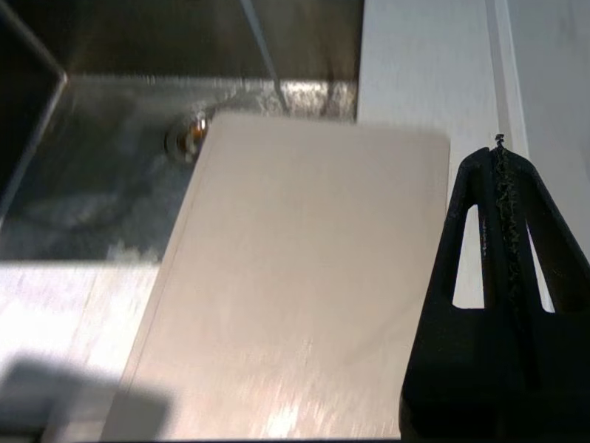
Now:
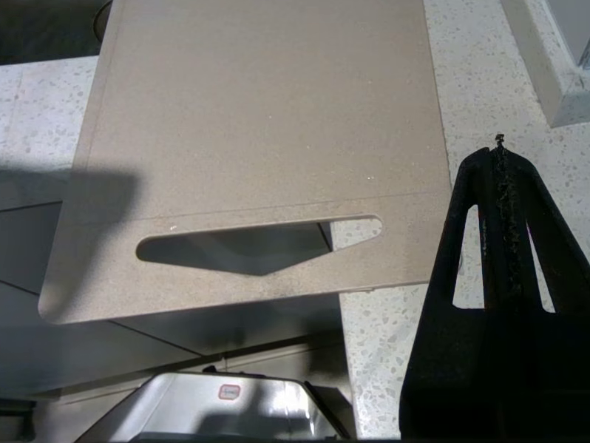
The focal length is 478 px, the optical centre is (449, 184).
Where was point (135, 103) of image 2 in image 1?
[181, 325]
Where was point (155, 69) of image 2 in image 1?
[203, 290]
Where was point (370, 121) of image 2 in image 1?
[373, 381]
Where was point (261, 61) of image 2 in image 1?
[292, 297]
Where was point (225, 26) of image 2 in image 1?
[268, 252]
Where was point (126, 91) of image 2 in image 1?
[176, 310]
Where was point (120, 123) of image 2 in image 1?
[165, 345]
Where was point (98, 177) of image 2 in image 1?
[139, 400]
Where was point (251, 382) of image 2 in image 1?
out of view
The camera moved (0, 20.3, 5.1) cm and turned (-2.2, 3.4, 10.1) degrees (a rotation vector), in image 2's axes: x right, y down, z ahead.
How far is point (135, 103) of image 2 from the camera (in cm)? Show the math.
Same point in image 1: (181, 325)
Lens distortion: small
Corrected for the turn = (181, 325) rotated by (2.2, -3.4, -10.1) degrees = (175, 358)
Parallax in y = 358 - 103 = 255 px
Pixels from centre = 358 - 184 = 174 px
Depth = (focal length · move down - pixels from centre · move ahead) / parallax = (478 · 20.3 - 174 · 5.1) / 255 = (9703.4 - 887.4) / 255 = 8816 / 255 = 34.6 cm
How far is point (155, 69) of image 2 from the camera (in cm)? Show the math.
Same point in image 1: (203, 290)
Lens distortion: small
Corrected for the turn = (203, 290) rotated by (2.2, -3.4, -10.1) degrees = (190, 319)
Parallax in y = 319 - 69 = 250 px
Pixels from centre = 319 - 184 = 135 px
Depth = (focal length · move down - pixels from centre · move ahead) / parallax = (478 · 20.3 - 135 · 5.1) / 250 = (9703.4 - 688.5) / 250 = 9014.9 / 250 = 36.1 cm
